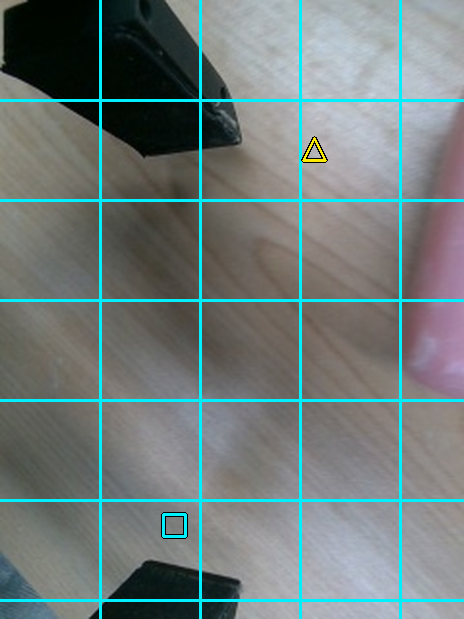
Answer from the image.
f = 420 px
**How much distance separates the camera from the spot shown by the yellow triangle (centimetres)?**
Looks like 9.5 cm.

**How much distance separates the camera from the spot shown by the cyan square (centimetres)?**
Roughly 11.5 cm from the viewpoint.

